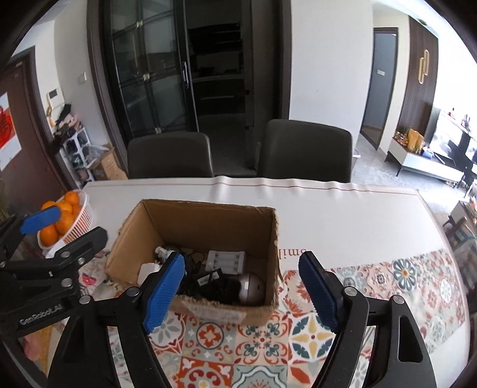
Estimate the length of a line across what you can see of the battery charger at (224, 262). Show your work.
Actual size ≈ 7.8 cm
Opposite edges: (204, 262), (244, 263)
Size in the image = √((244 - 204)² + (263 - 262)²) = 40 px
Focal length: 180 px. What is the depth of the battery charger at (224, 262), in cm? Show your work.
Depth = focal length × actual size / size in the image = 180 × 7.8 / 40 = 35.1 cm
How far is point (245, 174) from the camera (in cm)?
177.7
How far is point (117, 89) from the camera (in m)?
1.09
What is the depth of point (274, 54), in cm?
100.7
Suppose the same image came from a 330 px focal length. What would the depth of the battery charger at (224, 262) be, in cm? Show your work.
Depth = focal length × actual size / size in the image = 330 × 7.8 / 40 = 64.3 cm
